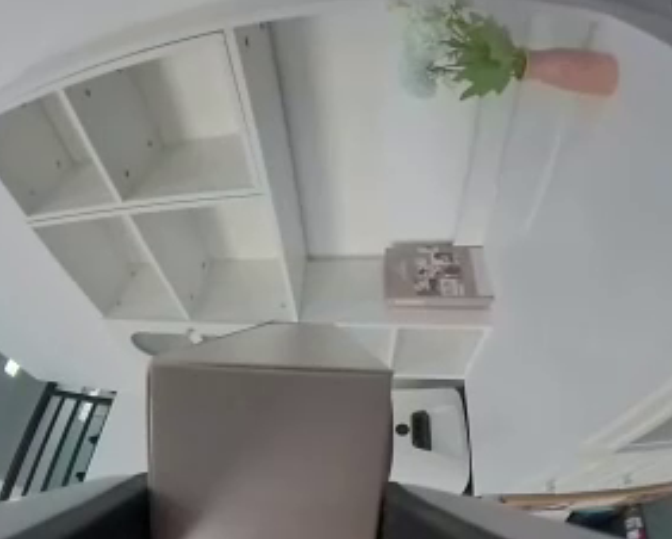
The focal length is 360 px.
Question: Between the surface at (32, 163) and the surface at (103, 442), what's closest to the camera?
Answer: The surface at (32, 163), I think.

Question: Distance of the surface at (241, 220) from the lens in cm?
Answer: The camera is 102.9 cm from the surface at (241, 220).

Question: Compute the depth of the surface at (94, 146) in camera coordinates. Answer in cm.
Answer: It's roughly 58.4 cm from the lens.

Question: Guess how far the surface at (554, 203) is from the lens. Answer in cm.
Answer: Maybe 66.1 cm.

